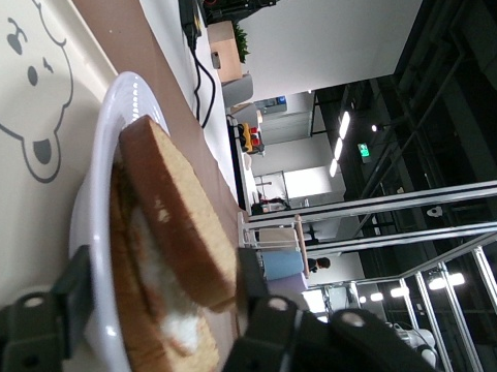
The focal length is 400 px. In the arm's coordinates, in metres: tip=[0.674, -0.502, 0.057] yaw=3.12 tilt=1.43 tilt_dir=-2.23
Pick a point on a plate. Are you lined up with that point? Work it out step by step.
Plate: at (130, 100)
Spot straight below the gripper: (166, 279)
Error right in the image ~ -0.021 m
Error up in the image ~ 0.100 m
Image right, in the arm's axes = (cos(yaw), sin(yaw)) = (cos(3.12), sin(3.12)) = (-1.000, 0.022)
Image up, in the arm's axes = (-sin(yaw), cos(yaw)) = (-0.022, -1.000)
Move = error right * image right + error up * image up = -0.021 * (-1.000, 0.022) + 0.100 * (-0.022, -1.000) = (0.019, -0.100) m
Goal = tip + move = (0.674, -0.502) + (0.019, -0.100) = (0.693, -0.602) m
Length of the move = sqrt(0.019**2 + (-0.100)**2) = 0.102 m
Lined up (within 0.02 m)? 0.102 >= 0.02, so no
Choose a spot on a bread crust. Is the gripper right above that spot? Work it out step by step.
Bread crust: at (179, 211)
Spot straight below the gripper: (166, 279)
Error right in the image ~ -0.014 m (measured in the arm's xy plane; from this camera angle, the point appears right of the landing spot)
Error up in the image ~ 0.023 m
Image right, in the arm's axes = (cos(yaw), sin(yaw)) = (cos(3.12), sin(3.12)) = (-1.000, 0.022)
Image up, in the arm's axes = (-sin(yaw), cos(yaw)) = (-0.022, -1.000)
Move = error right * image right + error up * image up = -0.014 * (-1.000, 0.022) + 0.023 * (-0.022, -1.000) = (0.013, -0.023) m
Goal = tip + move = (0.674, -0.502) + (0.013, -0.023) = (0.687, -0.525) m
Length of the move = sqrt(0.013**2 + (-0.023)**2) = 0.026 m
Lined up (within 0.02 m)? 0.026 >= 0.02, so no
